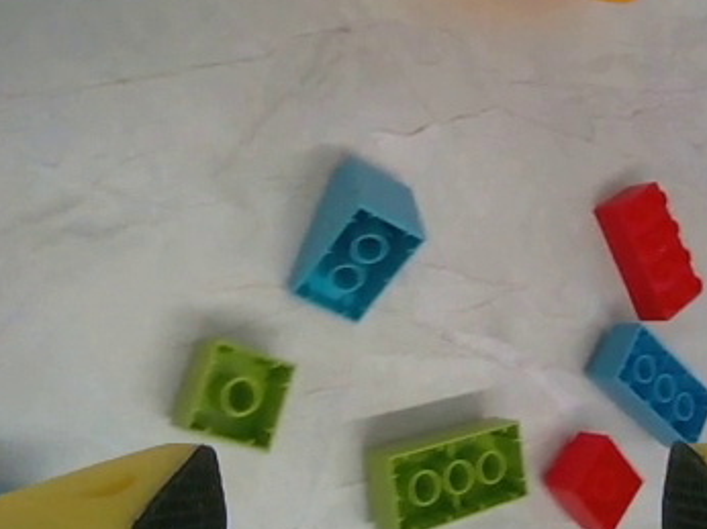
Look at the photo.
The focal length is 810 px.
Prompt: From the camera's view, can you rule out the red block at <593, 478> being to the left of the green brick at <438, 478>?
A: yes
B: no
Response: A

Prompt: If an object sitting exactly at the photo's centre swapped places with the red block at <593, 478>, which way would the red block at <593, 478> move, right or left?
A: left
B: right
Response: A

